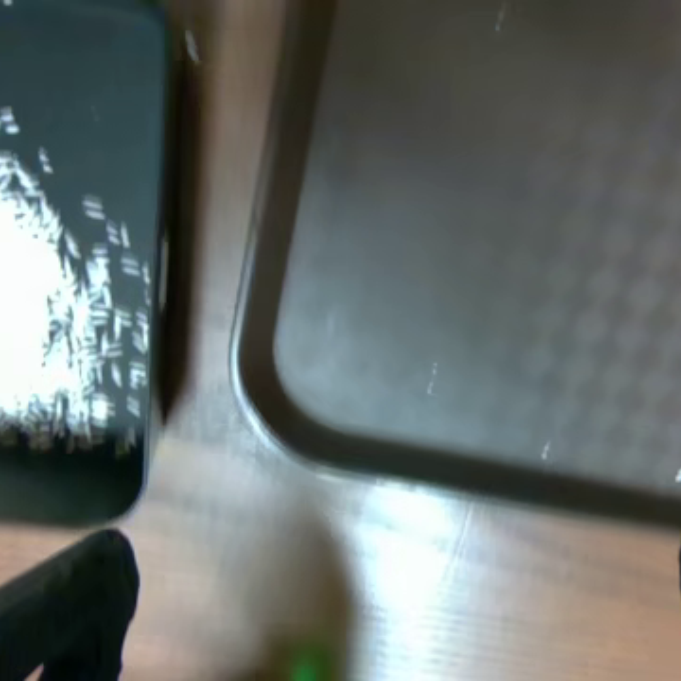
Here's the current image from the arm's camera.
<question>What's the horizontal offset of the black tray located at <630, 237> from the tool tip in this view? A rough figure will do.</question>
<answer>0.08 meters right.</answer>
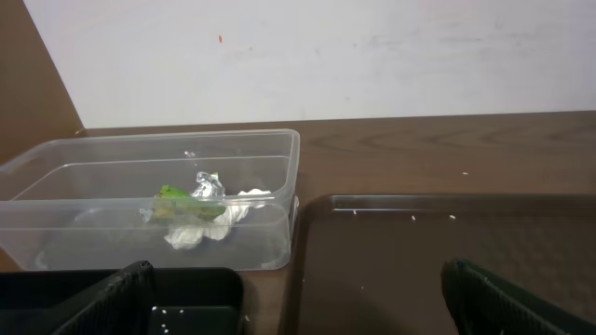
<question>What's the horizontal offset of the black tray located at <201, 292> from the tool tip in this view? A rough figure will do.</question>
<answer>0.09 meters left.</answer>
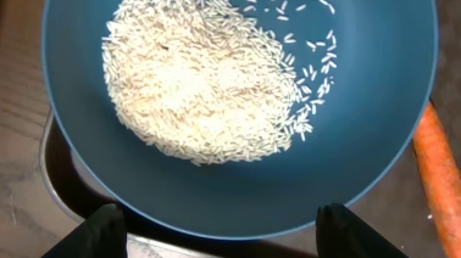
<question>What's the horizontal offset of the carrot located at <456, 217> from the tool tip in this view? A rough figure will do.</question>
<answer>0.15 meters right.</answer>
